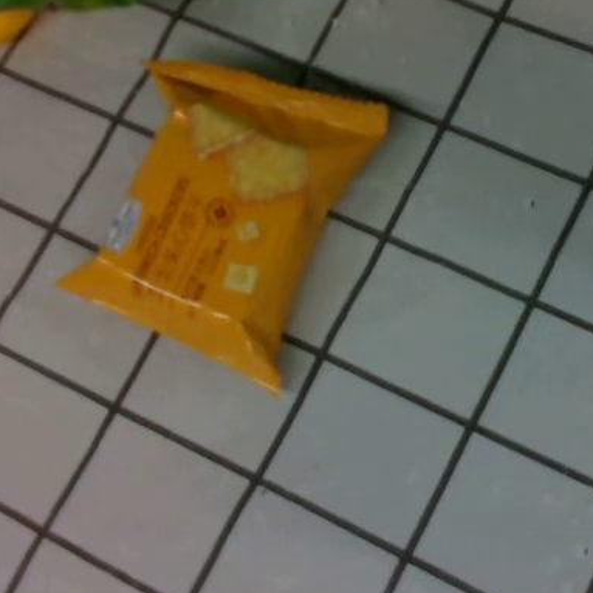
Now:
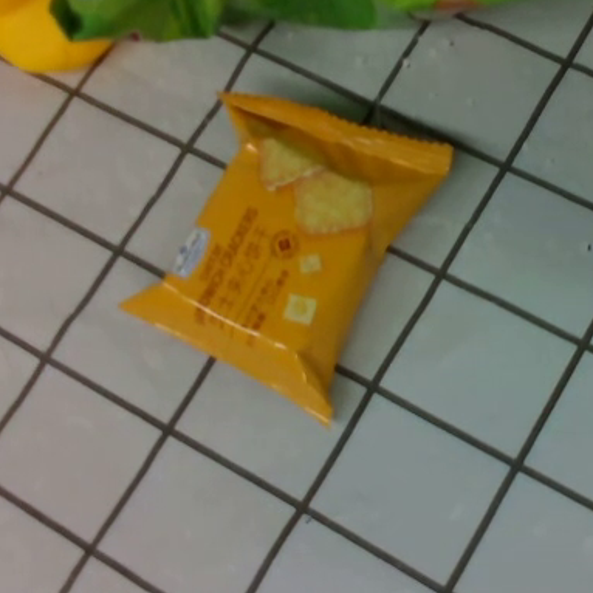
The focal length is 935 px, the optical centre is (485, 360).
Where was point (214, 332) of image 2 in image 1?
[154, 305]
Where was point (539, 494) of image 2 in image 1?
[495, 454]
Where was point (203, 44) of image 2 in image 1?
[126, 12]
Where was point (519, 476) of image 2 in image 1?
[474, 436]
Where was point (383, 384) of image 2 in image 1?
[332, 351]
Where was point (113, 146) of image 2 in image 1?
[40, 121]
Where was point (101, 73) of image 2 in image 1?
[24, 47]
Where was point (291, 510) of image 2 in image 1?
[246, 482]
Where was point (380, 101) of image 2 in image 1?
[311, 63]
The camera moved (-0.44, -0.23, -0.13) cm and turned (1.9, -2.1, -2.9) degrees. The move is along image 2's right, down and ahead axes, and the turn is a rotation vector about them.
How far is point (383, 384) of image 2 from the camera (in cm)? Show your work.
Same point in image 1: (332, 351)
Lens distortion: small
Without the rotation = (332, 351) rotated by (-1.9, 2.1, 2.9) degrees = (367, 375)
Disparity in x = 367 - 383 = -16 px
Pixels from centre = 367 - 485 = -118 px
Depth = (focal length * move right - pixels from centre * move ahead) / disparity = (935 * (-0.44) - (-118) * (-0.13)) / (-16) = (-411.4 - 15.34) / (-16) = -426.74 / (-16) = 26.7 cm
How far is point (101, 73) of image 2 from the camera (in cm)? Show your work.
Same point in image 1: (24, 47)
Lens distortion: small
Without the rotation = (24, 47) rotated by (-1.9, 2.1, 2.9) degrees = (86, 65)
Disparity in x = 86 - 101 = -15 px
Pixels from centre = 86 - 485 = -399 px
Depth = (focal length * move right - pixels from centre * move ahead) / disparity = (935 * (-0.44) - (-399) * (-0.13)) / (-15) = (-411.4 - 51.87) / (-15) = -463.27 / (-15) = 30.9 cm
